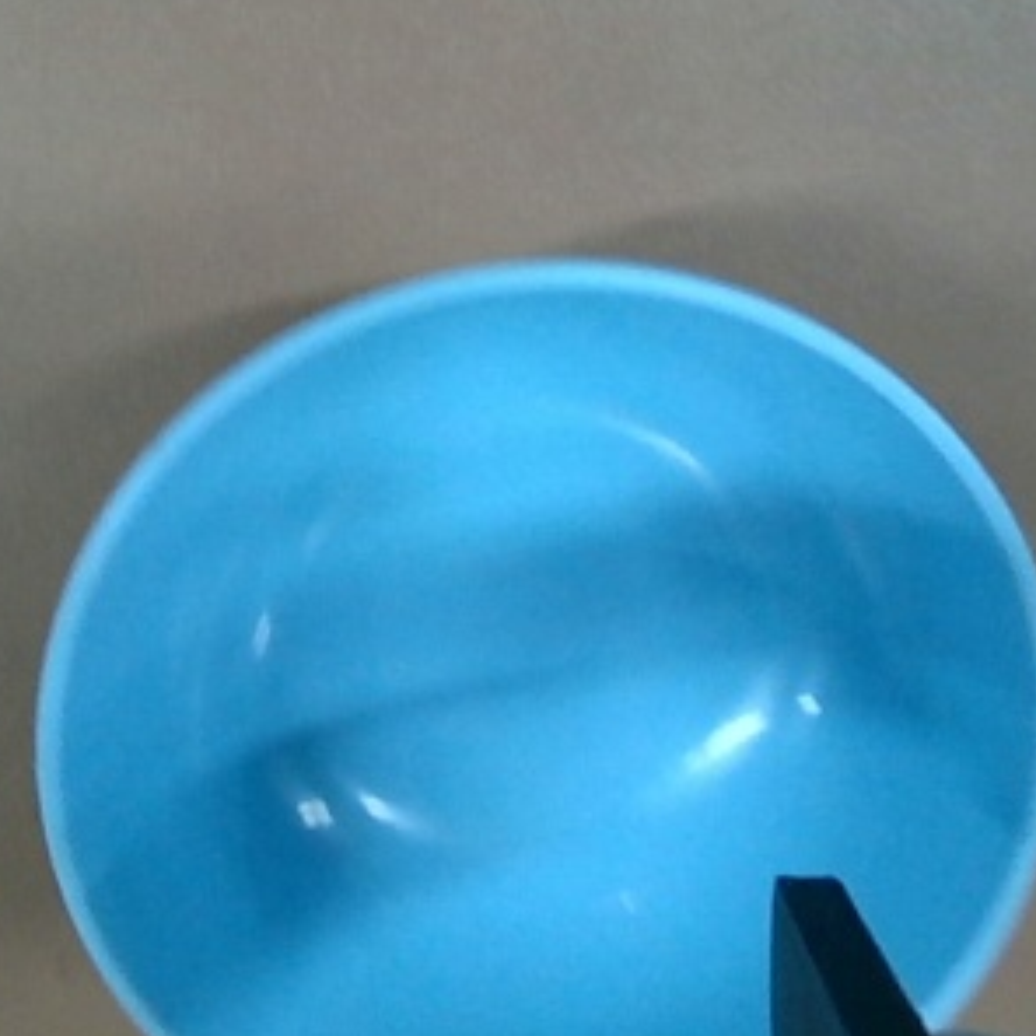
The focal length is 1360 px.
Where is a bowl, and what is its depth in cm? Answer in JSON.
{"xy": [551, 726], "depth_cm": 22.4}
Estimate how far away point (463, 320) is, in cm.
18.0
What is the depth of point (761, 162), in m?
0.215
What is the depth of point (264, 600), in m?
0.215
